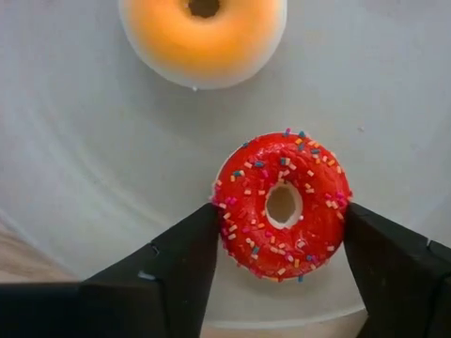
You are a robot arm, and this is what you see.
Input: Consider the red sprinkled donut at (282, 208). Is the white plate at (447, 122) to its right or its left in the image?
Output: right
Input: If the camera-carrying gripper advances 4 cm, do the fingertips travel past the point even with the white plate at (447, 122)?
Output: yes
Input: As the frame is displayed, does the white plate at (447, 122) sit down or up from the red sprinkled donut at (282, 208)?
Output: up
